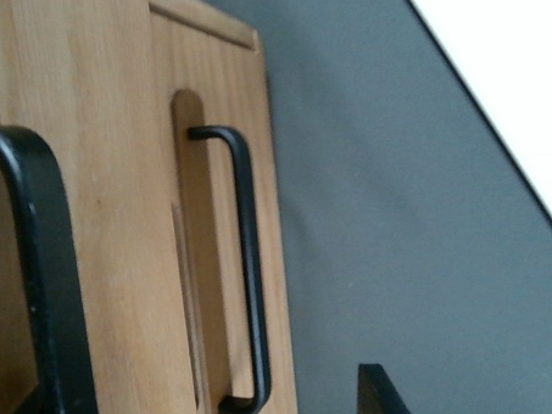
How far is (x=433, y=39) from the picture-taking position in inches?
13.03

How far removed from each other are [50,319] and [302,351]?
0.318 m

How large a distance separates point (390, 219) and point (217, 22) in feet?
0.616

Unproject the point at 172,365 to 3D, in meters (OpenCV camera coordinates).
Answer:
(-0.051, 0.078, 0.227)

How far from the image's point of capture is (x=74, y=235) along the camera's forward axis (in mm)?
173

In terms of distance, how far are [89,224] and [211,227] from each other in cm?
9.8

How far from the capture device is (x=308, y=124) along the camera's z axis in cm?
37.2

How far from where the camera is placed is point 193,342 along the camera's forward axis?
25.0cm

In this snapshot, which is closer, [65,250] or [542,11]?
[65,250]

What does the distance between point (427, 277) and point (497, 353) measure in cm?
7.2

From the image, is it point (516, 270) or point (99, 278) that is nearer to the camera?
point (99, 278)

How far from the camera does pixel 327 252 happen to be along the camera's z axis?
15.03 inches

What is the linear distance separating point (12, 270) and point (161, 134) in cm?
10.9

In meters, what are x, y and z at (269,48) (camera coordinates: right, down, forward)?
(-0.005, -0.126, 0.374)

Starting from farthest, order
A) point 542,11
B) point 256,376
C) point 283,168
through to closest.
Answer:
point 283,168 > point 542,11 > point 256,376

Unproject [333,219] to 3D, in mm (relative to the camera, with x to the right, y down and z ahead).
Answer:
(45, 10, 376)

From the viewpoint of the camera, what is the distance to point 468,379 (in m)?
0.356

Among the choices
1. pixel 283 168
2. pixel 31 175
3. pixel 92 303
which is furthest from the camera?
pixel 283 168

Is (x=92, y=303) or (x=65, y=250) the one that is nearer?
(x=65, y=250)

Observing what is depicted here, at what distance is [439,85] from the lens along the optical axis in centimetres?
33.4

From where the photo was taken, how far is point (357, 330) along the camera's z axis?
38.2 cm

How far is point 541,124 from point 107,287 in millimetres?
284

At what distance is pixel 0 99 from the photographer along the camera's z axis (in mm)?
147
